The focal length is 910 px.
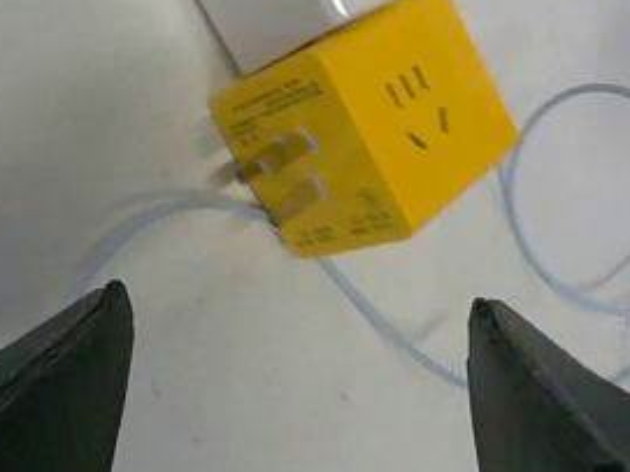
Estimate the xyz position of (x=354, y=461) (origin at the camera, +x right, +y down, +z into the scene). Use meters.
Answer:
(0.014, 0.079, 0.322)

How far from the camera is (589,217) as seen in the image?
419 mm

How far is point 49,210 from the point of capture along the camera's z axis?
0.253 metres

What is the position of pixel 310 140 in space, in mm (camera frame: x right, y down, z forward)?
(-1, -27, 259)

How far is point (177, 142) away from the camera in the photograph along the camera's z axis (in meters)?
0.280

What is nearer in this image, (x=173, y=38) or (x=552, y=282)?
(x=173, y=38)

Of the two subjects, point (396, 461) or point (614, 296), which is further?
point (614, 296)

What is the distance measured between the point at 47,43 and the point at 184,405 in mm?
114

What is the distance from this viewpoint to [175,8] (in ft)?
0.921

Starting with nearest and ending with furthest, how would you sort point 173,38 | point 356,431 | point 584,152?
point 173,38, point 356,431, point 584,152

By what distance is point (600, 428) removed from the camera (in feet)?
0.297

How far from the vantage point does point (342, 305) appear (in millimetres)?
321

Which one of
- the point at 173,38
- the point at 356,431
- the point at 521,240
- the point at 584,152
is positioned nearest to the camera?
the point at 173,38

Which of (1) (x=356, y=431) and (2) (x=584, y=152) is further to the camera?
(2) (x=584, y=152)

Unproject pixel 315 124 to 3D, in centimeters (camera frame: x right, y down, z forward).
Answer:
(0.0, -3.1, 25.5)

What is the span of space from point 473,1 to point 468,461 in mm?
186

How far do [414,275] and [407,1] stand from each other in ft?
0.384

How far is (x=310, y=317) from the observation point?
31.1 centimetres

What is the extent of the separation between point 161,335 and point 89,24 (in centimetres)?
9.4

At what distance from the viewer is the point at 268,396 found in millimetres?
299

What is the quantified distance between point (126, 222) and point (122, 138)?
2.5 centimetres

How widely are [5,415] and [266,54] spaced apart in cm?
19.0

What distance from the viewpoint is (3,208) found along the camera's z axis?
24.5cm
